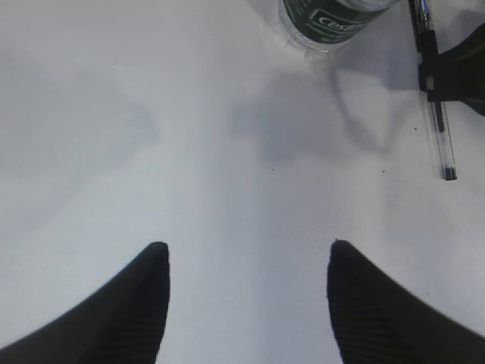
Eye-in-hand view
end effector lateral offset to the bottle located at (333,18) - 0.05 metres right
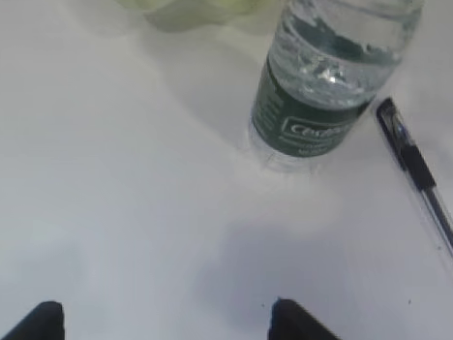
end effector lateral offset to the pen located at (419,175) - 0.16 metres right
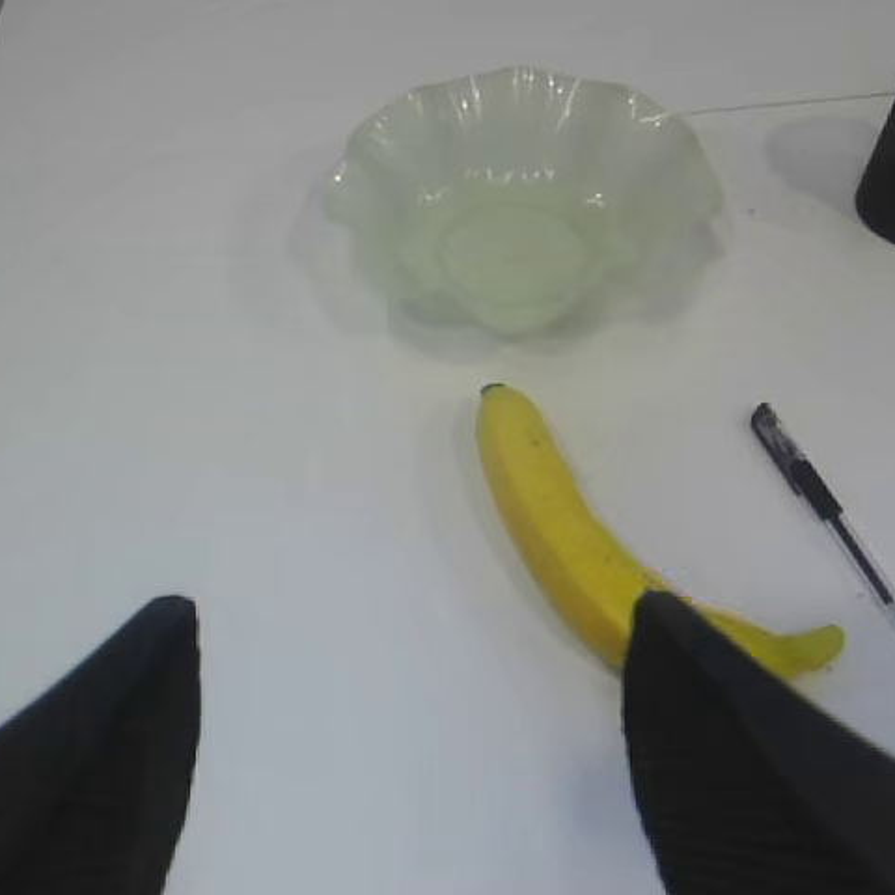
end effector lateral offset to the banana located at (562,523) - 0.07 metres right
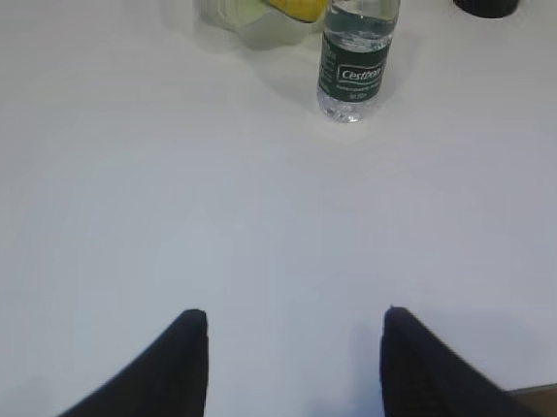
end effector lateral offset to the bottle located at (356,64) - 0.06 metres right
